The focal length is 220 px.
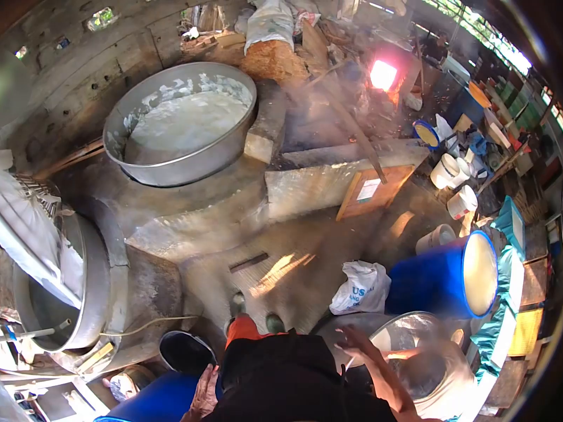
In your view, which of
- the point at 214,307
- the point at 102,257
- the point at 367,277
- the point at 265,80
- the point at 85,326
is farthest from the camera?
the point at 367,277

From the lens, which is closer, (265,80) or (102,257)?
(102,257)

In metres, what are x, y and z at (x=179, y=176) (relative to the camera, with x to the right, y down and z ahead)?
(-0.483, -0.166, 0.939)

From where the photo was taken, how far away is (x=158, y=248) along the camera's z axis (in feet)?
3.53

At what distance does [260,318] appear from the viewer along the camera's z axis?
131.6 centimetres

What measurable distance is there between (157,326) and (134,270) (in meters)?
0.41

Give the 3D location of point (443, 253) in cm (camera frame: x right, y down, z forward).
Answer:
(134.2, 34.0, 136.3)

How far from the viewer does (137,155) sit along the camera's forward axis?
110.9 cm

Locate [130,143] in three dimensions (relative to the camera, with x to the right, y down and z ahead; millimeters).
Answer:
(-1017, -474, 1148)

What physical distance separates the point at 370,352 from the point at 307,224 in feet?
3.87

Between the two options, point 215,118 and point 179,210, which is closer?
point 179,210

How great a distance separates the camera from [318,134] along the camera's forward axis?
1.34 metres

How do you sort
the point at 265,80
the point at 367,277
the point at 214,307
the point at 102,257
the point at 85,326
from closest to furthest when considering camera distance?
the point at 85,326
the point at 102,257
the point at 265,80
the point at 214,307
the point at 367,277

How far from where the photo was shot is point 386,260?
165.0 centimetres

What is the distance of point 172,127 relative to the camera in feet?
3.94

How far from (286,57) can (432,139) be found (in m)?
2.05

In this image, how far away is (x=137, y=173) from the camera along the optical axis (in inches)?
34.89

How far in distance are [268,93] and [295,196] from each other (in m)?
0.64

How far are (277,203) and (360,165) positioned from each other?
22.55 inches

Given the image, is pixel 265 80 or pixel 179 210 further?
pixel 265 80

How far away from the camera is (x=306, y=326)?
133.1cm

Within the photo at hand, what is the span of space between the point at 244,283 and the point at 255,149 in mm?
892

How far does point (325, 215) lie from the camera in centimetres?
164.5
